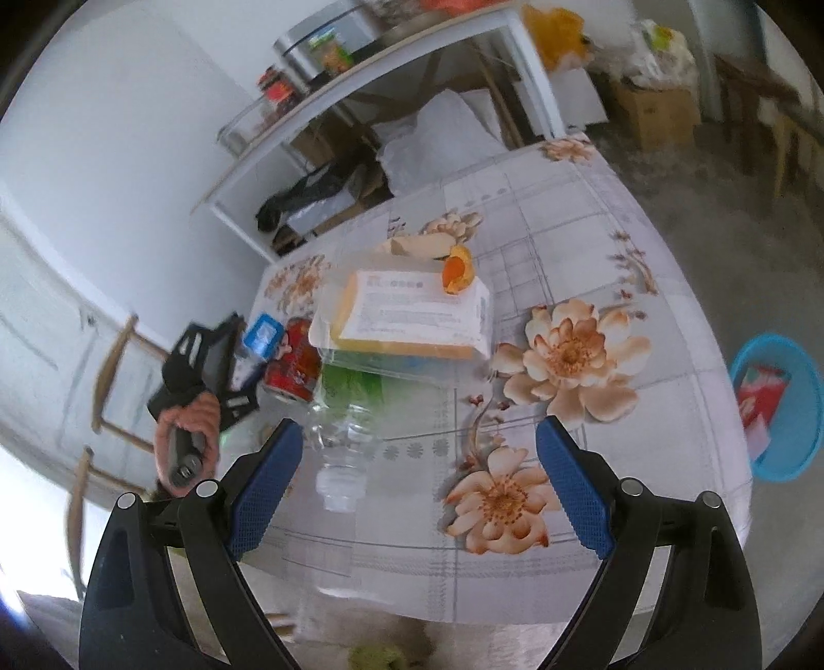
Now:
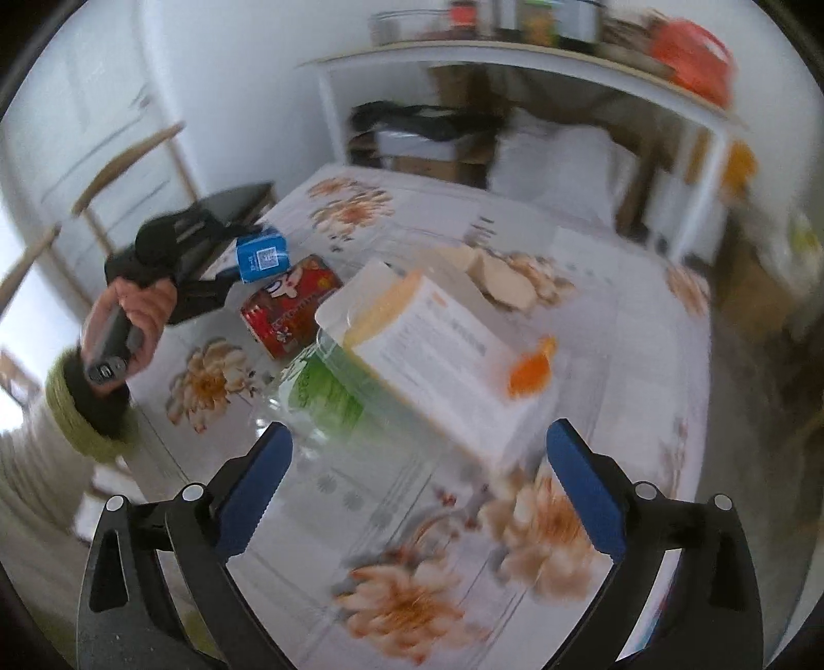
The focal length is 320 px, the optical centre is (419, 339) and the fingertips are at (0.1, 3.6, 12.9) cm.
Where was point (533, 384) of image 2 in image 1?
[459, 276]
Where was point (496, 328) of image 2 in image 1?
[422, 268]
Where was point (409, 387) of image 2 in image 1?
[384, 335]
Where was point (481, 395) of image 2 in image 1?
[437, 310]
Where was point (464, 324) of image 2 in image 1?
[400, 279]
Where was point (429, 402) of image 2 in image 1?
[403, 334]
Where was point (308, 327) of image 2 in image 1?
[315, 364]
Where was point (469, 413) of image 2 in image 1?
[435, 324]
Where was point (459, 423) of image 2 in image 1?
[431, 334]
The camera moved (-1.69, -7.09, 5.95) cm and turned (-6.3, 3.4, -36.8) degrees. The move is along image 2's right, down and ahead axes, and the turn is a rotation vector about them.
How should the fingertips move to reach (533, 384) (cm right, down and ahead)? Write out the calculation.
In image 1: (459, 276)
Lens distortion: small
Without the rotation = (459, 276) rotated by (6.3, -3.4, 36.8) degrees = (483, 273)
Shift in y = 273 − 384 = -111 px
Pixels from centre = 273 − 339 = -66 px
Depth = (focal length × move down − pixels from centre × move ahead) ÷ shift = (320 × (-7.09) − (-66) × 5.95) ÷ (-111) = (-2268.8 − (-392.7)) ÷ (-111) = -1876.1 ÷ (-111) = 16.9 cm
Right of the camera ≈ 6.4 cm
Down from the camera ≈ 2.5 cm
From the fingertips = (right, down, depth) − fingertips = (6.4, 2.5, 16.9) − (0.1, 3.6, 12.9) = (6.3, -1.1, 4.0) cm
Would closing now pinch that exact spot? no
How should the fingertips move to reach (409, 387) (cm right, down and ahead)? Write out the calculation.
In image 1: (384, 335)
Lens distortion: small
Without the rotation = (384, 335) rotated by (6.3, -3.4, 36.8) degrees = (386, 275)
Shift in y = 275 − 387 = -112 px
Pixels from centre = 275 − 339 = -64 px
Depth = (focal length × move down − pixels from centre × move ahead) ÷ shift = (320 × (-7.09) − (-64) × 5.95) ÷ (-112) = (-2268.8 − (-380.8)) ÷ (-112) = -1888 ÷ (-112) = 16.9 cm
Right of the camera = (x − centre x) × depth ÷ focal length = (409 − 419) × 16.9 ÷ 320 = -0.5 cm
Down from the camera = (y − centre y) × depth ÷ focal length = (387 − 339) × 16.9 ÷ 320 = 2.5 cm
From the fingertips = (right, down, depth) − fingertips = (-0.5, 2.5, 16.9) − (0.1, 3.6, 12.9) = (-0.6, -1.1, 4.0) cm
Would closing now pinch that exact spot? no
